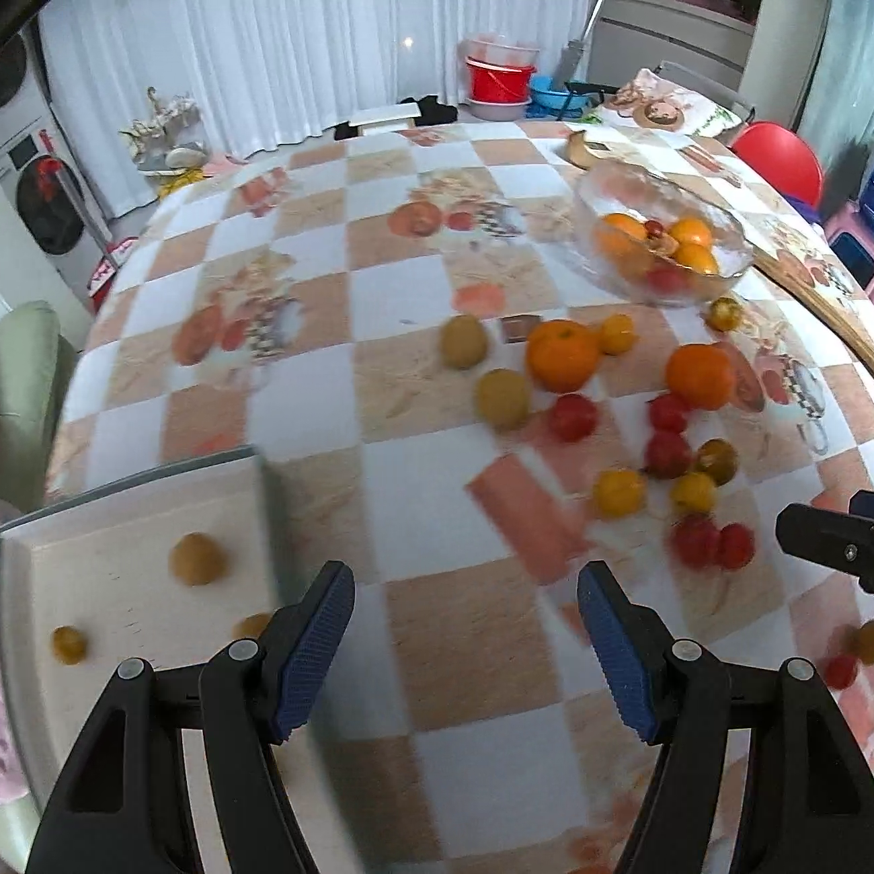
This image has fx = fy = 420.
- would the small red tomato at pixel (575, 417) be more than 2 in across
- No
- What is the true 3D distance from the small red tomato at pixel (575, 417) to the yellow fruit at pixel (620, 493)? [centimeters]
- 4.0 cm
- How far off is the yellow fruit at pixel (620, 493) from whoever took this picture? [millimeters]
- 168 mm
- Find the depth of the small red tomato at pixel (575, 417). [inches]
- 7.1 in
